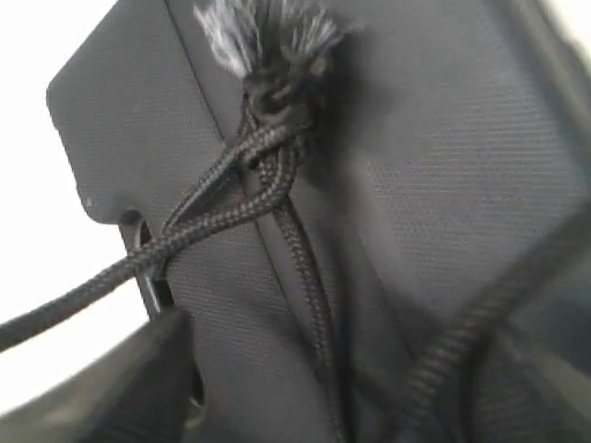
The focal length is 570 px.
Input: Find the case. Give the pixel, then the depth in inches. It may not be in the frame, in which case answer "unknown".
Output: (460, 134), 7 in
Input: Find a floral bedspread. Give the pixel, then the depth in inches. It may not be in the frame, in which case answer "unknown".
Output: unknown
